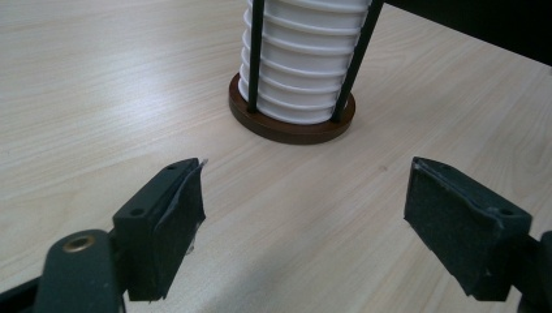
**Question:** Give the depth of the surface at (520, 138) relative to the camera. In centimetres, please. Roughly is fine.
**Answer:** Approximately 26 centimetres.

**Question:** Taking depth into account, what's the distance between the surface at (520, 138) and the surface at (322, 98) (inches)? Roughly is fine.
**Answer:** 8 inches

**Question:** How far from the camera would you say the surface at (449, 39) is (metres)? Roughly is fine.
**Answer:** It's about 0.42 metres away.

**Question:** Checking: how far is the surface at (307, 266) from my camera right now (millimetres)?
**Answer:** Roughly 147 millimetres from the viewpoint.

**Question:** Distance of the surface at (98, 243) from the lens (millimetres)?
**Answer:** It's about 61 millimetres away.

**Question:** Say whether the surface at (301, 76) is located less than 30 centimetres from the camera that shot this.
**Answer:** yes

